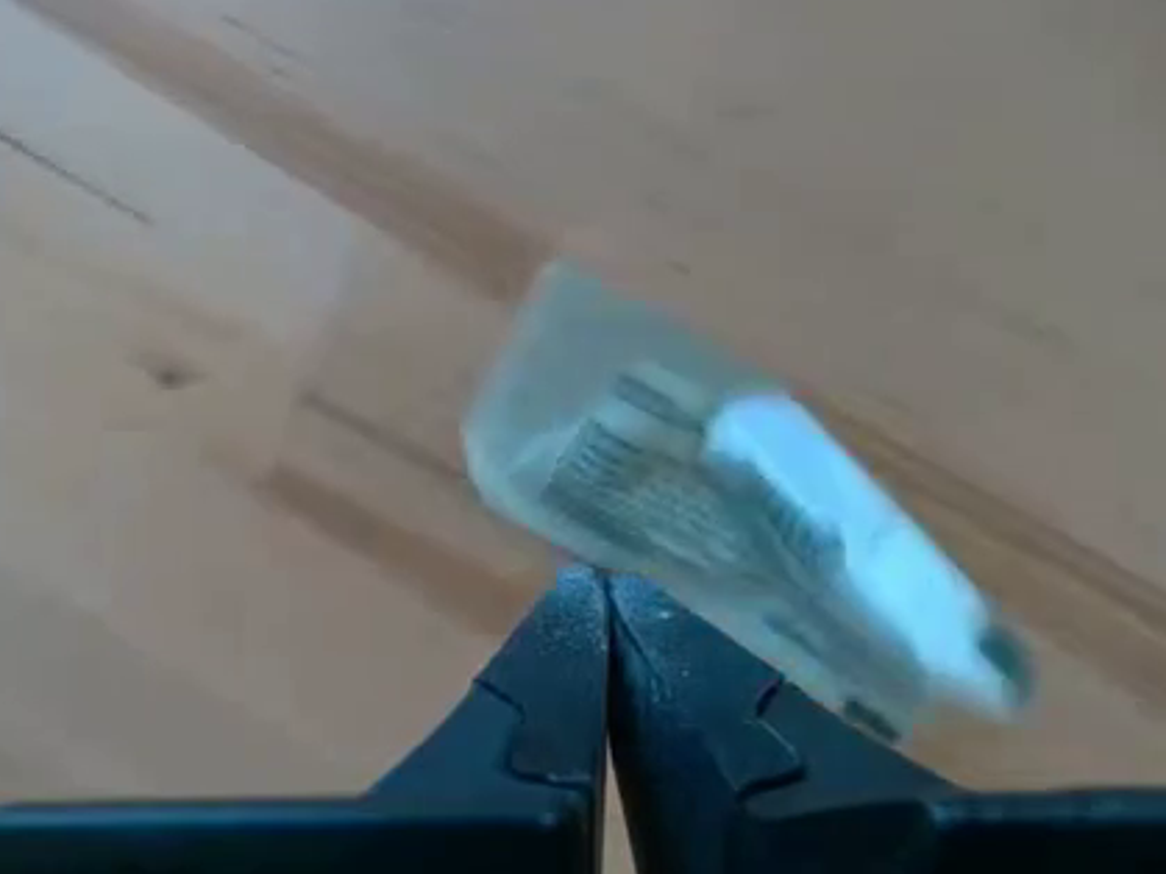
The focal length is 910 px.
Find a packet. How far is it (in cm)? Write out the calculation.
Location: (738, 513)
Edge pixels: (497, 362), (1030, 680)
Apparent size = √((1030 − 497)² + (680 − 362)²) = 621 px
Actual size ≈ 7.5 cm
Distance = focal length × actual size ÷ apparent size = 910 × 7.5 ÷ 621 = 11.0 cm
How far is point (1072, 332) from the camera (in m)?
0.090
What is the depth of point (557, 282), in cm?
10.5
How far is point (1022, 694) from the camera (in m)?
0.110
